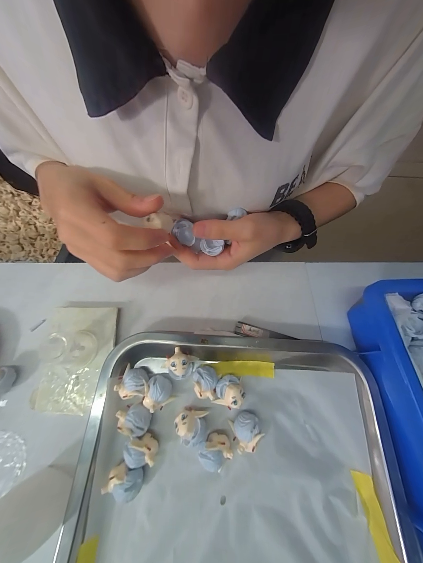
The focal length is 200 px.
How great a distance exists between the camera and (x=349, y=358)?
201 millimetres

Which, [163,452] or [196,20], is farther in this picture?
[163,452]

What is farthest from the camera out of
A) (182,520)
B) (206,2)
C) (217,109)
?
(182,520)

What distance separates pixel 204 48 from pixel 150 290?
0.207m

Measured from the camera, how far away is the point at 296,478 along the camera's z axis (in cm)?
17.1

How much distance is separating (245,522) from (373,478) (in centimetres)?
11.4

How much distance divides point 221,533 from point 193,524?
23mm

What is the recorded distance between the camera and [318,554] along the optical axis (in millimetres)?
157

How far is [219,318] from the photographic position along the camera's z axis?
0.232m

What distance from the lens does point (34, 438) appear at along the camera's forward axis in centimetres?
18.5

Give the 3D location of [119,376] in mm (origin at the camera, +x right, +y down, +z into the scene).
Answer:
(-90, 93, 195)

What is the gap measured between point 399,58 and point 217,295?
0.246 meters

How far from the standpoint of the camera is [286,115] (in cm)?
15.5

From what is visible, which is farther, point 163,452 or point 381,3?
point 163,452

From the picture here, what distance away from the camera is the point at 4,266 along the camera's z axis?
249 mm

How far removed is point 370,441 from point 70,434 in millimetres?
274

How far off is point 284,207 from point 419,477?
0.854 ft

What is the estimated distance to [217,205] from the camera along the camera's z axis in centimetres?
20.1

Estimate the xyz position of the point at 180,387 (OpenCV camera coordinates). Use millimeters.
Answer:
(-31, 107, 202)

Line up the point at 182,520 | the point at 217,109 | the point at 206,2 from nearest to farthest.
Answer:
the point at 206,2 < the point at 217,109 < the point at 182,520

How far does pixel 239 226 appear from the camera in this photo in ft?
0.602

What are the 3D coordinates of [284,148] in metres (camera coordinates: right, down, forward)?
(0.063, -0.115, 0.172)
